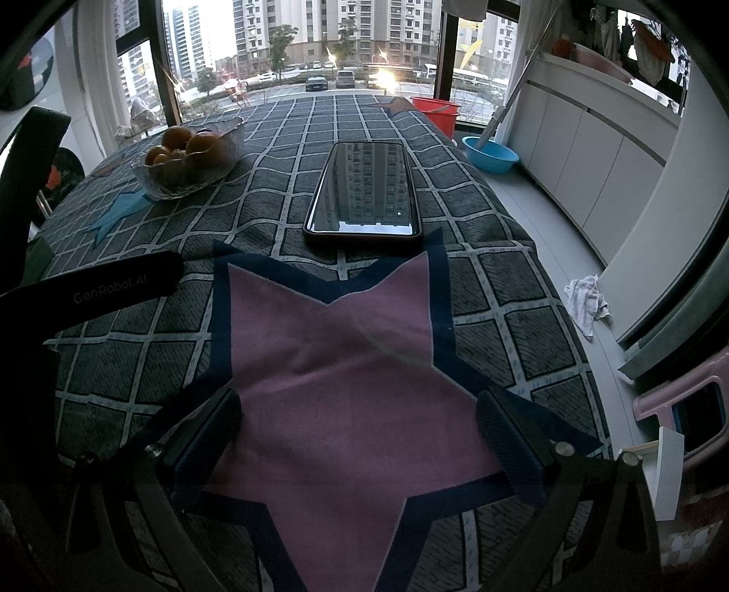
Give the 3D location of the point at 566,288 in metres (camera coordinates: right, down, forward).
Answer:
(0.821, -0.086, 0.872)

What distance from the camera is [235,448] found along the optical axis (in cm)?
9.9

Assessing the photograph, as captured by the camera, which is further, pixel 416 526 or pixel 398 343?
pixel 398 343

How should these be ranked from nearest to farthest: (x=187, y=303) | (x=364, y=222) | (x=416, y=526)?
(x=416, y=526) < (x=187, y=303) < (x=364, y=222)

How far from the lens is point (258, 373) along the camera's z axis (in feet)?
0.39

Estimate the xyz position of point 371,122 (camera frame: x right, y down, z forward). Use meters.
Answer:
(0.020, -0.263, 0.329)

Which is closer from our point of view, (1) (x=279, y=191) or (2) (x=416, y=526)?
(2) (x=416, y=526)

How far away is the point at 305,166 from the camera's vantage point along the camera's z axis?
239 mm

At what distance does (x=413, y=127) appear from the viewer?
305 millimetres

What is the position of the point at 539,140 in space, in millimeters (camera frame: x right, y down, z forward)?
(1041, -969, 1128)

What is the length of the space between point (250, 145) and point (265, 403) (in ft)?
1.04

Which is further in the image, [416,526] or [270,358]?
[270,358]

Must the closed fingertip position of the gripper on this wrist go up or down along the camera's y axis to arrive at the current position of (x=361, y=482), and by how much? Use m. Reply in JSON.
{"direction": "down", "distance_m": 0.029}

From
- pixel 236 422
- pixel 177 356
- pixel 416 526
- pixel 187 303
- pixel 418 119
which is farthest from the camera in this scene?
pixel 418 119

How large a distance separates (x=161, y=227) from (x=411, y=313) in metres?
0.22

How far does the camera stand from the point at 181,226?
0.19 metres

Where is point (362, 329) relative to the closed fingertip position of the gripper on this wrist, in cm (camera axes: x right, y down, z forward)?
(0.2, -2.8, 0.1)

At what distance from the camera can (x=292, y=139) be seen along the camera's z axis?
0.960ft

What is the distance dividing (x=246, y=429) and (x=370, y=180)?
0.627 ft

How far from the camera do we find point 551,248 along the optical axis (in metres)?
1.00

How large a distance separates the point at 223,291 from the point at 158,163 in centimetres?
15.8

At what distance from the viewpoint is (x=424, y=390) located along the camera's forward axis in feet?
0.37

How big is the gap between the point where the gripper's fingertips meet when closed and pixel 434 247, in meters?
0.10

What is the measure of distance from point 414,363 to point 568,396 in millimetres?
79

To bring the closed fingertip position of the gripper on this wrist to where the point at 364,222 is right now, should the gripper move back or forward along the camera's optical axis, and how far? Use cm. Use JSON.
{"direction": "forward", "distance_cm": 4.1}

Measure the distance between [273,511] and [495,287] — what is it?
153 mm

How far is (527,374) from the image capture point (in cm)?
11.2
